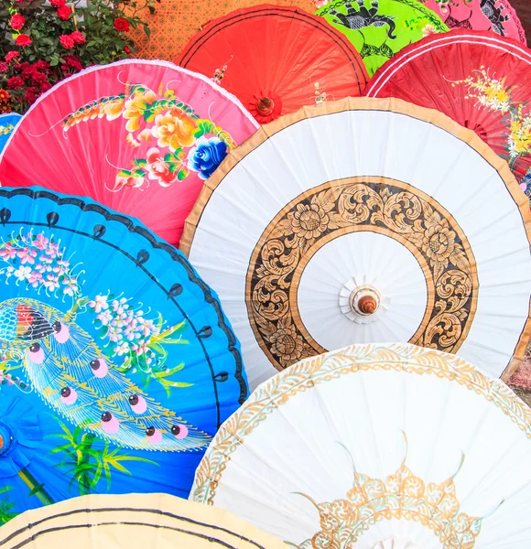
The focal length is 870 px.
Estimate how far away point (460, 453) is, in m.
1.643
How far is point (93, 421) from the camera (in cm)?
171.9
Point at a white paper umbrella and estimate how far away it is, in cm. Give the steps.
Position in the image: (366, 238)
Edges: (188, 219), (528, 254)
Span in pixels = √((528 − 188)² + (254 − 219)²) = 342 px
Real span ≈ 80.0 cm
Depth = focal length × real span ÷ span in pixels = 870 × 80.0 ÷ 342 = 203.5 cm
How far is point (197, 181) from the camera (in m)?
2.120
